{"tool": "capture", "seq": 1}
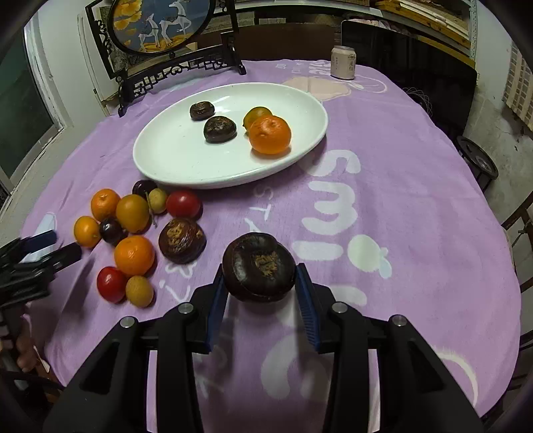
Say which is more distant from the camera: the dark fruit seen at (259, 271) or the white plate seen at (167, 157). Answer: white plate
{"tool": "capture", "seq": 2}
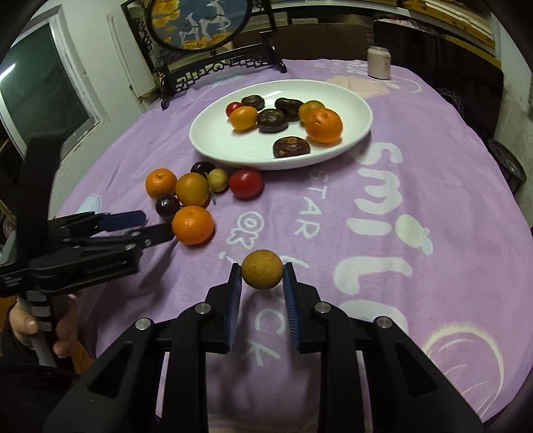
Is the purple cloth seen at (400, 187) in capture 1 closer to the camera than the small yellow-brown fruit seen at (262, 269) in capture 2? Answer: no
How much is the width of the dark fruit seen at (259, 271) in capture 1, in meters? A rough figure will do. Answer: 0.04
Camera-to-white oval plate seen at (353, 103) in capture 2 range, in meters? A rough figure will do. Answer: 0.25
